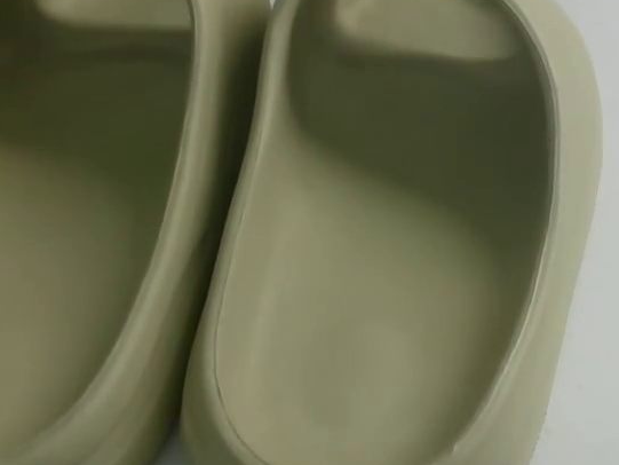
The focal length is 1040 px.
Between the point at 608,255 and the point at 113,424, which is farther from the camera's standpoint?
the point at 608,255

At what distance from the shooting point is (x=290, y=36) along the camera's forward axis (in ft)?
0.97

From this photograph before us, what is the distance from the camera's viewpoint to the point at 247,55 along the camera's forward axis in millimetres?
306

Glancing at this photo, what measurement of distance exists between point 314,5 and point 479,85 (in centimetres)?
5.5

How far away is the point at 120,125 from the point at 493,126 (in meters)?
0.11

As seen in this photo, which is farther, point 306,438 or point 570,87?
point 570,87

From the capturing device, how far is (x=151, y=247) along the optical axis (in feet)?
0.94

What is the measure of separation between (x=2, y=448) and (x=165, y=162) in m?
0.10

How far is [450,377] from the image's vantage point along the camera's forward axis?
0.821 feet

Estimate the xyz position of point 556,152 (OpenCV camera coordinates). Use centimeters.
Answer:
(6.5, -2.1, 27.1)

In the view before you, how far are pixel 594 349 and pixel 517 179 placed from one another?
53 millimetres

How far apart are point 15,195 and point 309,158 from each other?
0.09m

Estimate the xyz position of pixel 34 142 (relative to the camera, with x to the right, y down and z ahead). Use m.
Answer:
(-0.081, -0.027, 0.319)

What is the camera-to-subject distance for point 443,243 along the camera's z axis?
0.29 meters

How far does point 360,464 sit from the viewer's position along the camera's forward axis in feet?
0.76

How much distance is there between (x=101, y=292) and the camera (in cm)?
27.7

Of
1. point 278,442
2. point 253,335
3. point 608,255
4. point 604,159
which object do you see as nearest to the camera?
point 278,442

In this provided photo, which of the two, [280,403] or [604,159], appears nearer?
[280,403]

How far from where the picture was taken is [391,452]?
0.23 metres

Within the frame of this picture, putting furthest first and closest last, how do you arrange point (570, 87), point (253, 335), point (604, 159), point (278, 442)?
point (604, 159), point (570, 87), point (253, 335), point (278, 442)

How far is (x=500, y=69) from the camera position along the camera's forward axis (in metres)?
0.31

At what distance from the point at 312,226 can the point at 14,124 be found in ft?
0.33

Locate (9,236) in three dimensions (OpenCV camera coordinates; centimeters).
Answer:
(-8.2, 0.1, 29.4)
